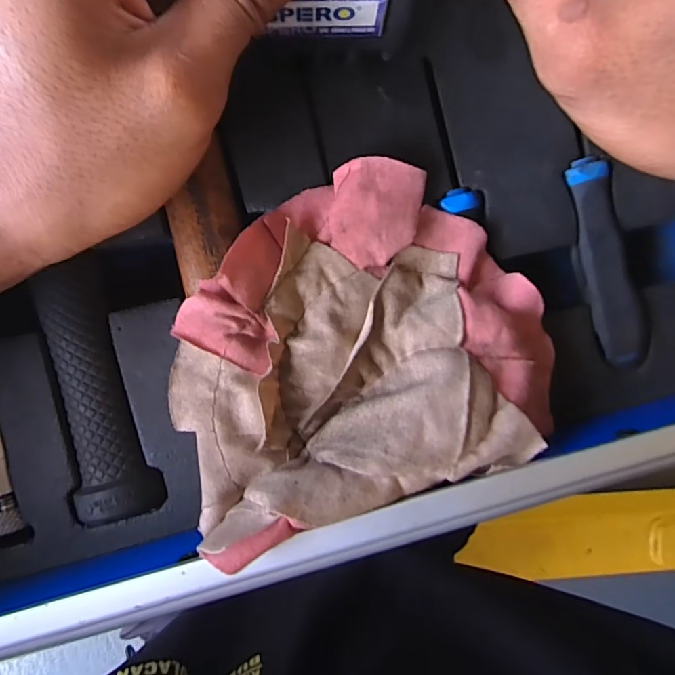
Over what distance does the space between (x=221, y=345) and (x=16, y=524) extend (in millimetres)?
115

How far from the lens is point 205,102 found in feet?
0.447

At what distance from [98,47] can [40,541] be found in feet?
0.612

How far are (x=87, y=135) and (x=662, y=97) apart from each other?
150mm

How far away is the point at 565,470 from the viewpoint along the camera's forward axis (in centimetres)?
17.8

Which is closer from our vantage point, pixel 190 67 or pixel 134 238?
pixel 190 67

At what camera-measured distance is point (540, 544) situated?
2.544 ft

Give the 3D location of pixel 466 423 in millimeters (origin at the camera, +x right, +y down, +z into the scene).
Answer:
(47, 32, 169)

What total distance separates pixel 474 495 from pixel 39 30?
0.193 m

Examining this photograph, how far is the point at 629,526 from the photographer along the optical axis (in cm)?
79.3

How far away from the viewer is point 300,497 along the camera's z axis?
0.161 m

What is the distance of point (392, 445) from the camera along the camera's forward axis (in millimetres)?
168

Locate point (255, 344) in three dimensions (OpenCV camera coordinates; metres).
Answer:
(-0.033, 0.003, 0.188)

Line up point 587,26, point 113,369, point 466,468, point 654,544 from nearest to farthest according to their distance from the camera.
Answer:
point 587,26 < point 466,468 < point 113,369 < point 654,544

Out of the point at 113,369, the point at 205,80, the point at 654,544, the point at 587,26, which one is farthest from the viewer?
the point at 654,544

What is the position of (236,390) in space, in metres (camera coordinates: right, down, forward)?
(-0.041, 0.021, 0.186)

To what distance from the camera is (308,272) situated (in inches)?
7.55

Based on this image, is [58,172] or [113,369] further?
[113,369]

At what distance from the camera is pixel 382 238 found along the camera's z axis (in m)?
0.192

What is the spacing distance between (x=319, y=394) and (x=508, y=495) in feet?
0.266

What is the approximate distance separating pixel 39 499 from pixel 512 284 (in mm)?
216

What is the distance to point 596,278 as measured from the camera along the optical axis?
21.1 centimetres

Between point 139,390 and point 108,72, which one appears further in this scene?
point 139,390
